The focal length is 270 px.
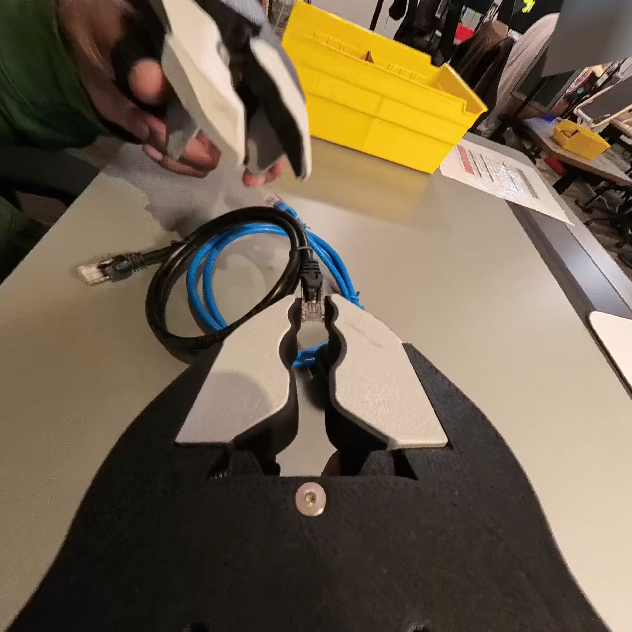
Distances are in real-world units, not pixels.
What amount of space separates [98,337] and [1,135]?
21.9 cm

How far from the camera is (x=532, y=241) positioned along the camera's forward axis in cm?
42.5

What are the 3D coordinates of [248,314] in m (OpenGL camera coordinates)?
(-0.038, 0.001, -0.150)

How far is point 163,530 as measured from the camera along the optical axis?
46mm

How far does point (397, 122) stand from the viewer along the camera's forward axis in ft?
1.244

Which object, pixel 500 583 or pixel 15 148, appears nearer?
pixel 500 583

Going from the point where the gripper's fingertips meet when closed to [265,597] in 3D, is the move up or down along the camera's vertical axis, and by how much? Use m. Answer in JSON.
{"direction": "down", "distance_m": 0.050}

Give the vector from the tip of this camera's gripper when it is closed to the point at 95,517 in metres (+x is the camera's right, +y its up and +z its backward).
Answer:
(-0.041, -0.047, 0.094)

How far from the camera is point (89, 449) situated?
14.2cm

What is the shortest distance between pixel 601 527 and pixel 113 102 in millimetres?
472

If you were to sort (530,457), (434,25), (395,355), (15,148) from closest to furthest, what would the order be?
(395,355)
(530,457)
(15,148)
(434,25)

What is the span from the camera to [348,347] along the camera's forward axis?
3.66 inches

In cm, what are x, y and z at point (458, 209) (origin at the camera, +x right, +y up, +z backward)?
(22.2, 16.6, -41.3)

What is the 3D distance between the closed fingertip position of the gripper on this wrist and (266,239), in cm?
14.4

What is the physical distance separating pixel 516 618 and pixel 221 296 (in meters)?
0.213

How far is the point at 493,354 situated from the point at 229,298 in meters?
0.258

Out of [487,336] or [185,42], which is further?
[487,336]

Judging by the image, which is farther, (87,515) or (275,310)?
(275,310)

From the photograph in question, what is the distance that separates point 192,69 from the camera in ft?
0.385

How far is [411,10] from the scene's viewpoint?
3.057 meters

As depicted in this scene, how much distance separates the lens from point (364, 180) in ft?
1.249

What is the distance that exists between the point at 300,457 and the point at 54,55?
32.1cm

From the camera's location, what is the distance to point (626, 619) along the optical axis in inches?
6.67

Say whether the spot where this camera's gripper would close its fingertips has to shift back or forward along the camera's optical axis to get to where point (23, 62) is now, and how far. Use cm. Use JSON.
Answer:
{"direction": "forward", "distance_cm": 4.5}

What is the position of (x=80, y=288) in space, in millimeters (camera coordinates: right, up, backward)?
(-165, 20, -186)

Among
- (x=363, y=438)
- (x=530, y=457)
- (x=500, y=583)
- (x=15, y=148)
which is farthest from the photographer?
(x=15, y=148)

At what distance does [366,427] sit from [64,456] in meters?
0.166
